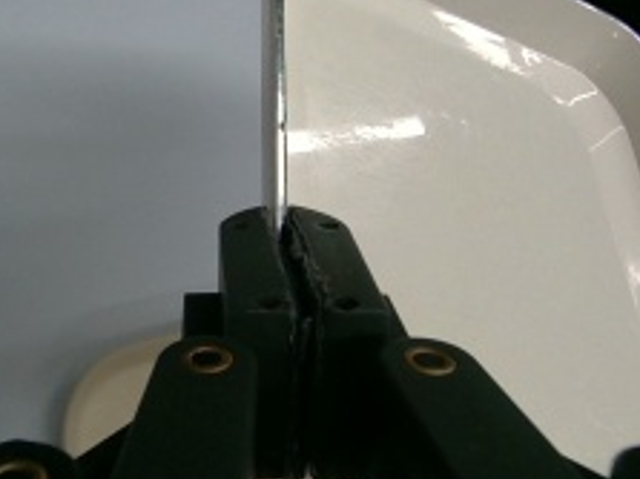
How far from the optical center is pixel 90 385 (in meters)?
0.22

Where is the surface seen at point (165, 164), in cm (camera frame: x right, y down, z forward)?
(-7.6, -3.7, 29.8)

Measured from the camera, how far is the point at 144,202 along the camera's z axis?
0.924 feet

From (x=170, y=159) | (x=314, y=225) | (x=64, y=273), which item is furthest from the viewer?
(x=170, y=159)

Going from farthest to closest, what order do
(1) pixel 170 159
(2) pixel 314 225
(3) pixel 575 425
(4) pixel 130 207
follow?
(1) pixel 170 159 → (4) pixel 130 207 → (3) pixel 575 425 → (2) pixel 314 225

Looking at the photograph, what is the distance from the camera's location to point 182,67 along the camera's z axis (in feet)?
1.09

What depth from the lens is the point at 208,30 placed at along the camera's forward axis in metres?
0.36

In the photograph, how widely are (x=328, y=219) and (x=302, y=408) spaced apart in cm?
4.4

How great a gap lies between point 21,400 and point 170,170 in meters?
0.13

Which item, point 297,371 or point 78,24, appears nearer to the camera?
point 297,371

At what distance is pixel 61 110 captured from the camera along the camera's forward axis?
0.27m

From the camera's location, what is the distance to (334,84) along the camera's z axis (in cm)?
21.1

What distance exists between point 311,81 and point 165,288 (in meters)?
0.12

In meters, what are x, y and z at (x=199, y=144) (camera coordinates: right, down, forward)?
(-0.063, -0.049, 0.318)

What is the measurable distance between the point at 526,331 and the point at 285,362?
0.15m

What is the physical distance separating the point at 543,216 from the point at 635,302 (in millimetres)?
48

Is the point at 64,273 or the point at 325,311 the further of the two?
the point at 64,273

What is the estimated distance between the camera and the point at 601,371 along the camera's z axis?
227 mm

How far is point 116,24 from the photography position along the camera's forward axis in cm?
31.5

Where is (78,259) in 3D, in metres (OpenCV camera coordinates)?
(-0.101, 0.008, 0.249)

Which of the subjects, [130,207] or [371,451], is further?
[130,207]

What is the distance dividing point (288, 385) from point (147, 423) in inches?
0.99

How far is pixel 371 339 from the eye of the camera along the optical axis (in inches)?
3.25
